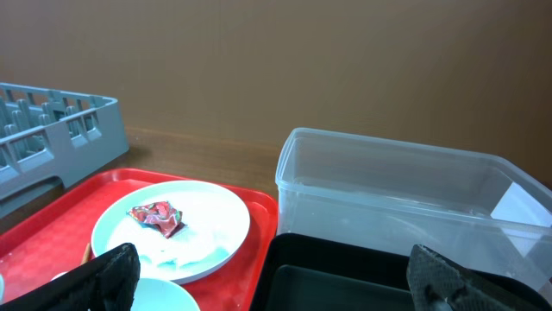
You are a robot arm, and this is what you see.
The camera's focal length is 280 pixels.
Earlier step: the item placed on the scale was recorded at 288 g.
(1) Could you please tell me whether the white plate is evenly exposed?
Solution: No, part of the plate looks very bright and washed out.
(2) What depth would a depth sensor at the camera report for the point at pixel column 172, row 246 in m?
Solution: About 0.336 m.
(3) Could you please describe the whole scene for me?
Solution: A red tray on a table holds a white plate with a crumpled, colourful wrapper-like item on it, along with other pale dishes at the edge of the view. To the right are a clear plastic container and a black bin, and a grey slotted dish rack stands on the left. Dark gripper fingers are visible at the bottom corners, and a plain brown surface fills the background.
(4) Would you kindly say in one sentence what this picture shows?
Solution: It shows a robot gripper's view of a table with a white plate on a red tray, a grey rack, a clear plastic container and a black bin.
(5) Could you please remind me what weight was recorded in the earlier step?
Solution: It was 288 g.
